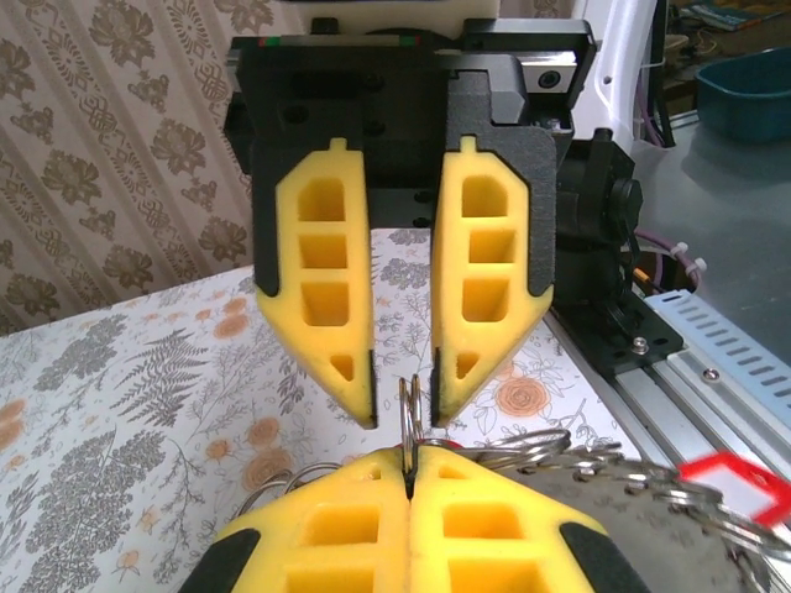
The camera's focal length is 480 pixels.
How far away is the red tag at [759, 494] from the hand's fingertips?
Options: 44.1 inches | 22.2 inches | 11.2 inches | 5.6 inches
11.2 inches

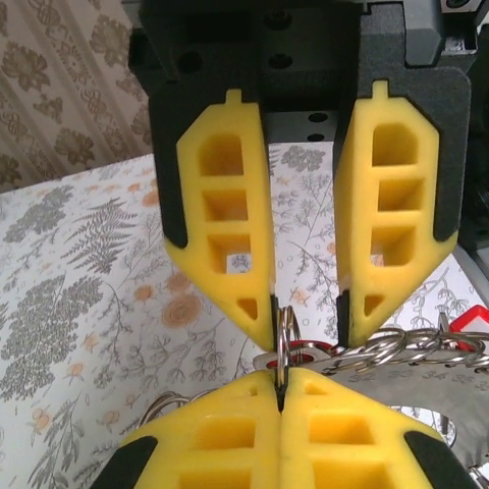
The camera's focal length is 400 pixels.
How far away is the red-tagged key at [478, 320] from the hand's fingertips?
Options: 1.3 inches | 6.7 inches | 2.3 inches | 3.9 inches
3.9 inches

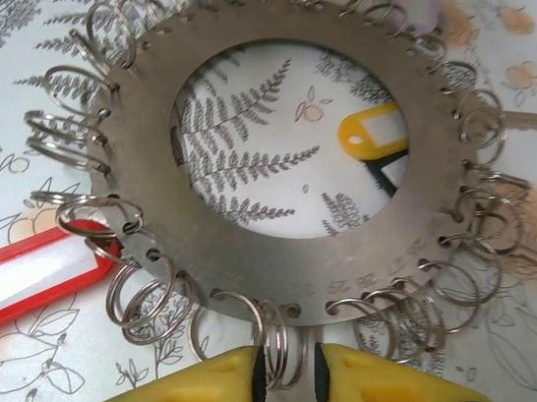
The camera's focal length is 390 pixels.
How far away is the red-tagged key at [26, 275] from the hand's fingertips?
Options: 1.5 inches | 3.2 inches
3.2 inches

